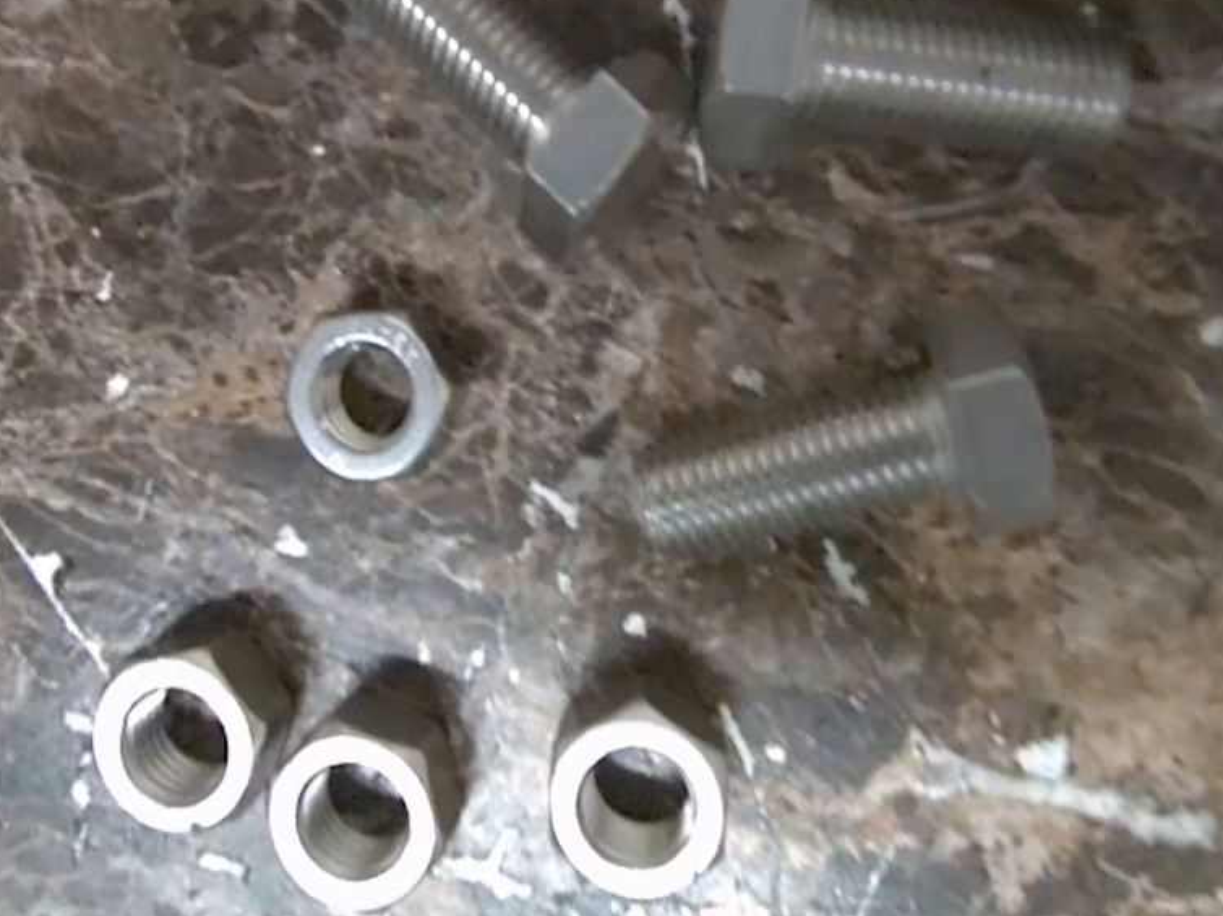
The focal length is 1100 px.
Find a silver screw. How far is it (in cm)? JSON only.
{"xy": [829, 62], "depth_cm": 12.7}
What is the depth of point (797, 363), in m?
0.150
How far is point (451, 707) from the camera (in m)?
0.161
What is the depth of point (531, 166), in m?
0.128
